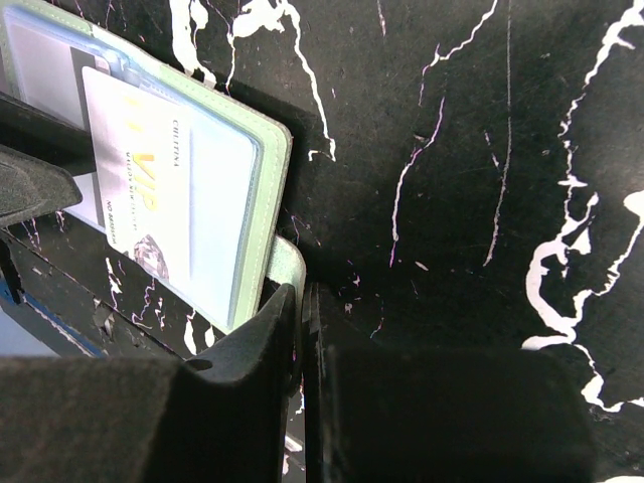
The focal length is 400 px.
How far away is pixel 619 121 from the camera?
0.084m

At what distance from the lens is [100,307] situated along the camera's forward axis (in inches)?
10.74

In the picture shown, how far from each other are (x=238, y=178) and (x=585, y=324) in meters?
0.112

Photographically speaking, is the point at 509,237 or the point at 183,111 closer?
the point at 509,237

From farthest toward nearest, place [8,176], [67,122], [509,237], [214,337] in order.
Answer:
1. [214,337]
2. [67,122]
3. [8,176]
4. [509,237]

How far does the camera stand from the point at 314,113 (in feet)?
0.395

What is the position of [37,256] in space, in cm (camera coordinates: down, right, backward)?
(0.8, -21.6, -29.6)

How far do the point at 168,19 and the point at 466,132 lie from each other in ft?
0.347

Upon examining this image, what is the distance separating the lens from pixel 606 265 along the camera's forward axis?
0.097 meters

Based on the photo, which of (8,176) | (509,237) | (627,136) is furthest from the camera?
(8,176)

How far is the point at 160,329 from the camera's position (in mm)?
235

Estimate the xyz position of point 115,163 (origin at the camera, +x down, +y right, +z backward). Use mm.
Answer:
(-34, -86, -164)

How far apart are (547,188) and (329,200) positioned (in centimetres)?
6.4

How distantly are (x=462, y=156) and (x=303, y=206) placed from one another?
57 mm

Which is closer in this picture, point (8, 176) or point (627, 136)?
point (627, 136)

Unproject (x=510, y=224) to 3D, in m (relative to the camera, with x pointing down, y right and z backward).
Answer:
(-0.005, 0.050, -0.105)

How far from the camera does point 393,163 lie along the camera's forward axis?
4.50 inches

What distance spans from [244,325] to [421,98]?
0.075 m

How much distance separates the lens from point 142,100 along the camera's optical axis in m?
0.140

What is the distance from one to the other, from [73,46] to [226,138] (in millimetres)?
82

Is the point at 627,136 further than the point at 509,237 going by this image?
No

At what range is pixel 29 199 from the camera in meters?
0.136

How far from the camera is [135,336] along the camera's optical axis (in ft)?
0.871
